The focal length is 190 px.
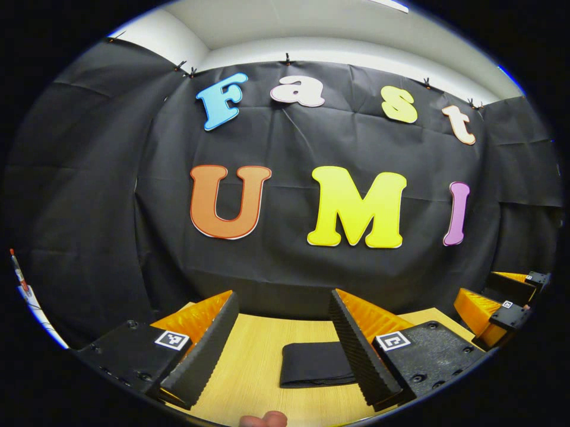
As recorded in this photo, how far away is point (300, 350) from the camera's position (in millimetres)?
401

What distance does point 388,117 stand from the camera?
0.616 meters

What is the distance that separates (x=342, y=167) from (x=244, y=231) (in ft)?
1.364

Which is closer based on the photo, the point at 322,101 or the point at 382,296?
the point at 382,296

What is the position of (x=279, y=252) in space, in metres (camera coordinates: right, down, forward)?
(-0.017, 0.147, 0.610)

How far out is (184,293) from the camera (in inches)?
24.80

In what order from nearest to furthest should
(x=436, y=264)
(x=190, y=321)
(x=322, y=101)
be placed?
(x=190, y=321) < (x=436, y=264) < (x=322, y=101)

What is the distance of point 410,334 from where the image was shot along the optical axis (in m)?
0.054

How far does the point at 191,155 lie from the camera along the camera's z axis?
65.8cm

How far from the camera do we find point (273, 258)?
611mm

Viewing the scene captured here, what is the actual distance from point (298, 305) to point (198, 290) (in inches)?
14.96

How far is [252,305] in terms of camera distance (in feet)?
1.967

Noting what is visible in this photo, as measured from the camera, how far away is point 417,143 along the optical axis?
23.81 inches

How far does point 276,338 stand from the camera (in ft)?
1.562

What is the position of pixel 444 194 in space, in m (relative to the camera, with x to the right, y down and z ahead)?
(0.653, -0.096, 0.576)

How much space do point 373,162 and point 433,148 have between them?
1.136 ft

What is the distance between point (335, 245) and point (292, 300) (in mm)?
263

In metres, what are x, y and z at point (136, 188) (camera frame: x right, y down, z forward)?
(-0.628, -0.123, 0.618)

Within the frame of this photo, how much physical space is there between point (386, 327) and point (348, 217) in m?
0.552

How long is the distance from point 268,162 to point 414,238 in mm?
614

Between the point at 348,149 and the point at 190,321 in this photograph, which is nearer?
the point at 190,321

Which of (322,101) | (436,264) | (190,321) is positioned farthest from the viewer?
(322,101)
